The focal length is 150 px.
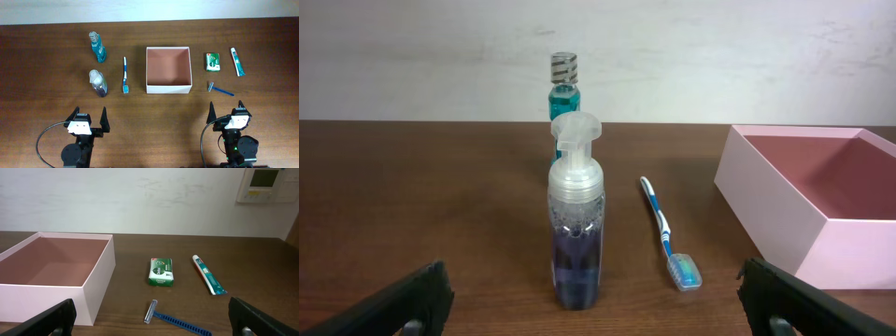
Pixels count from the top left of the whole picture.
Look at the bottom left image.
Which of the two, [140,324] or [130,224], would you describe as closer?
[140,324]

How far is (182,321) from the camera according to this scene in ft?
0.88

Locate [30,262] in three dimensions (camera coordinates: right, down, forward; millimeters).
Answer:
(-283, 25, 362)

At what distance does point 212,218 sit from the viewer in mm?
594

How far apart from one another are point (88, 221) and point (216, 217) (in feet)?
1.66

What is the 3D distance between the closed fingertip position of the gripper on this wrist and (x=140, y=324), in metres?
0.20

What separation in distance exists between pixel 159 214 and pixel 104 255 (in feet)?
1.13

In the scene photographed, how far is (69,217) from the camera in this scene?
0.60 metres

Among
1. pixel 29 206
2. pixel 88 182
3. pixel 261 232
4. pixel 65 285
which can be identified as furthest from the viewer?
pixel 261 232

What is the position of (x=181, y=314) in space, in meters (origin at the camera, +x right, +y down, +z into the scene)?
(0.064, 0.121, 0.288)

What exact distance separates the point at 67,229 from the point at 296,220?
919 millimetres

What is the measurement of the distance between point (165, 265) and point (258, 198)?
0.45 m

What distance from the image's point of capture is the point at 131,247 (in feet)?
1.73

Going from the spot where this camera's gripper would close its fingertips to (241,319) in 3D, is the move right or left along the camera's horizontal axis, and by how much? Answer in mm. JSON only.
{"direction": "right", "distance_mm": 51}

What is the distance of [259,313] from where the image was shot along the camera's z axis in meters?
0.07

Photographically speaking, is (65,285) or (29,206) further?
(29,206)

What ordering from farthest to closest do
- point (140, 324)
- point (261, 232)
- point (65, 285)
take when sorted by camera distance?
point (261, 232)
point (65, 285)
point (140, 324)

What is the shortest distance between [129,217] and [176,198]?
19.3 centimetres

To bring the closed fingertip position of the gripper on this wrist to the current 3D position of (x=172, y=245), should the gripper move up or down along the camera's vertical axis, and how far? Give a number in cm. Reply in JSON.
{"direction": "up", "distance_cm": 5.6}

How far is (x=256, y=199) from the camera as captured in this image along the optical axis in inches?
21.40

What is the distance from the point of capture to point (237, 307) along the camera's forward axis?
0.09 metres

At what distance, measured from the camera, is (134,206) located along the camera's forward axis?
1.885ft

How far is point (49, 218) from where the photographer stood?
604 mm

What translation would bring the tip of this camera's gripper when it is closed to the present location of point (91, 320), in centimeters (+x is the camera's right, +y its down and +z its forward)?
(-9.7, 8.3, 16.1)

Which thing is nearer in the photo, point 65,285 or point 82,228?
point 65,285

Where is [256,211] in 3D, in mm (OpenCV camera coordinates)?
(414, -153, 576)

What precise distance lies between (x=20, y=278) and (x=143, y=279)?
0.911 ft
